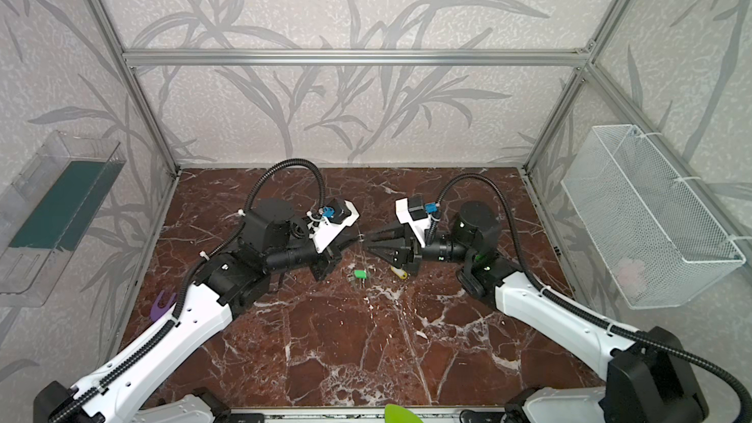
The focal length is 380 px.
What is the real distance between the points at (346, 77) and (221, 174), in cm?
51.2
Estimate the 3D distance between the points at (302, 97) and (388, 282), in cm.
57.1
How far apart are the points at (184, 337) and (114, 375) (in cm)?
7.9
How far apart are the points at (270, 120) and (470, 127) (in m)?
0.623
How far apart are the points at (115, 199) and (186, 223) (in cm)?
19.4
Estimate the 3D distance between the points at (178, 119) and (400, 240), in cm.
81.8
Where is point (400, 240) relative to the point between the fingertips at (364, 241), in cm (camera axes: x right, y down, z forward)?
6.0, -0.7, -4.1
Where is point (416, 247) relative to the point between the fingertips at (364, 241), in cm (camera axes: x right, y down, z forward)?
8.7, 0.6, -4.4
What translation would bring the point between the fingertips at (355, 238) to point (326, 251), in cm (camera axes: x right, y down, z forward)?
-5.2, 1.3, -8.4
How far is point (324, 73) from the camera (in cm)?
102.2
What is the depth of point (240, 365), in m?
0.844
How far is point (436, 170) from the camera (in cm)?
124.0
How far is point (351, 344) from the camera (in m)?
0.877
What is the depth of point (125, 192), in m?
1.019
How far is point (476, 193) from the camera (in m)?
1.177
